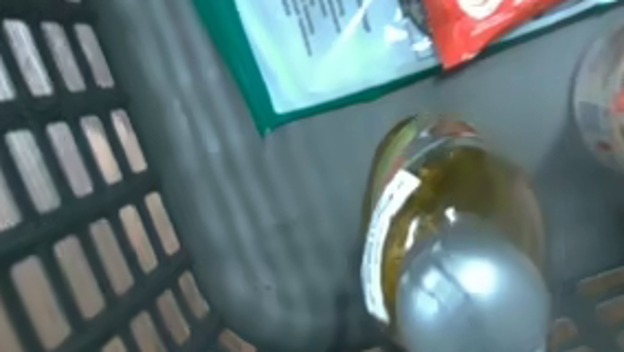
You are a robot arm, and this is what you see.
From this vantage point, how far off is the spot at x=126, y=201 (millimeters)? Answer in JSON.

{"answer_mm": 263}

At what distance from the camera does the spot at x=618, y=84 appear (millimeters)? Answer in JSON.

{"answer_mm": 228}

From this vantage point, how far off is the spot at x=102, y=126 (millimeters)? Answer in JSON.

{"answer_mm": 265}

Tell me how far into the scene the spot at x=16, y=166 sits, measured from the camera. Report lengths in millimeters. Answer in JSON.

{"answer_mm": 208}

In this picture, how far from the camera is the spot at x=36, y=62 (millimeters)? Answer in JSON.

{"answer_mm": 236}

